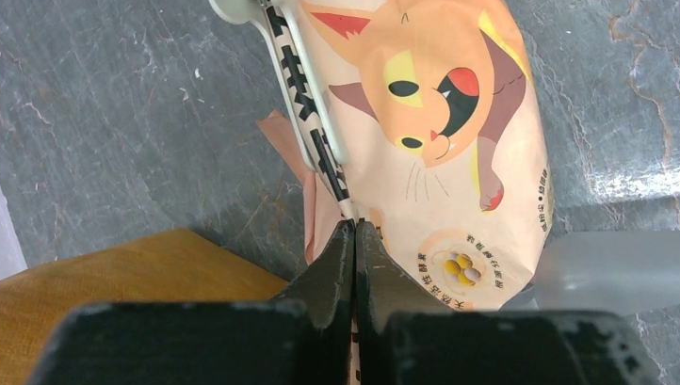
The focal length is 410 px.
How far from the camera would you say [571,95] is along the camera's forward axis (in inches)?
9.54

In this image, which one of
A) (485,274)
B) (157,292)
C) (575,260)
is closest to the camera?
(485,274)

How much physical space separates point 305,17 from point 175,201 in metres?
0.288

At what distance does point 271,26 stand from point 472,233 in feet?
0.390

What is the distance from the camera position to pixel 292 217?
353 millimetres

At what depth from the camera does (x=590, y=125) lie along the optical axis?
0.242 metres

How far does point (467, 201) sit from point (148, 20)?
33.4 cm

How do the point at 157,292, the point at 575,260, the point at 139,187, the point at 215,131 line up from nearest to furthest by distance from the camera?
the point at 157,292 < the point at 575,260 < the point at 215,131 < the point at 139,187

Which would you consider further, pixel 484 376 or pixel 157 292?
pixel 157 292

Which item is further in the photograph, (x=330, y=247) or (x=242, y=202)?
(x=242, y=202)

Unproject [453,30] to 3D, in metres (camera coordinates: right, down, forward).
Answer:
(0.052, -0.074, 0.180)

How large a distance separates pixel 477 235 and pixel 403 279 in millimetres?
100

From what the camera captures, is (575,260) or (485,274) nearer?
(485,274)

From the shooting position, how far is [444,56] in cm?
17.9

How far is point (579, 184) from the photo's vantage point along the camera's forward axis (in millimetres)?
253

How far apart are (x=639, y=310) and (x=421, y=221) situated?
0.625ft

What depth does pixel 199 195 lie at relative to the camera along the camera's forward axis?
0.391 m

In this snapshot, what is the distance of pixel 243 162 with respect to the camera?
0.360 meters

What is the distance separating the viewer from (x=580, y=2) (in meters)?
0.228

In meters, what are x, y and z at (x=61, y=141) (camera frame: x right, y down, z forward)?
(-0.304, -0.056, 0.456)

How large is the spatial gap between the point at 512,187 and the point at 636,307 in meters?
0.156

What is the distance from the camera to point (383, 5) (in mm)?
178

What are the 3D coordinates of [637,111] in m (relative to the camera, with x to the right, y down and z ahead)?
(0.177, -0.048, 0.230)
